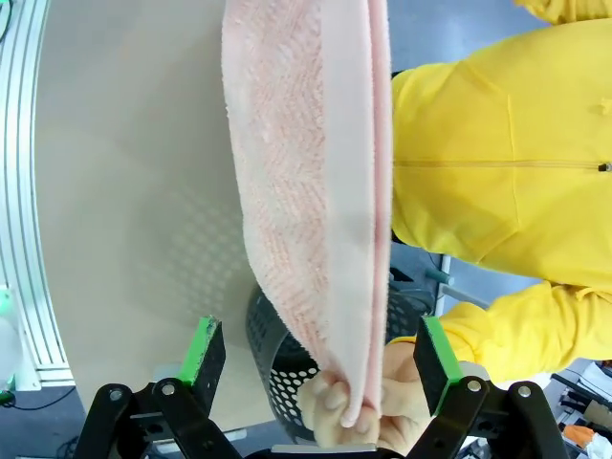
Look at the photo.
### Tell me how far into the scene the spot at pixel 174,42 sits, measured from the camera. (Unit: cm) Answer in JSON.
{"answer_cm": 44.4}

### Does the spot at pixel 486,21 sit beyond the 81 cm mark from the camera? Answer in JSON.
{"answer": true}

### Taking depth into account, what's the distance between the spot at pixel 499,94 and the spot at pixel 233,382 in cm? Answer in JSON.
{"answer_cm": 65.7}

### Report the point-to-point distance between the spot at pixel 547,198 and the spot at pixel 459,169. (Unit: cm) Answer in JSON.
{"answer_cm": 14.9}

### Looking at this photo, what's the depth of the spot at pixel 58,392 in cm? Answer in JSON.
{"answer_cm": 126.3}

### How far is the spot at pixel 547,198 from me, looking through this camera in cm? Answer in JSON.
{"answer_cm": 37.4}

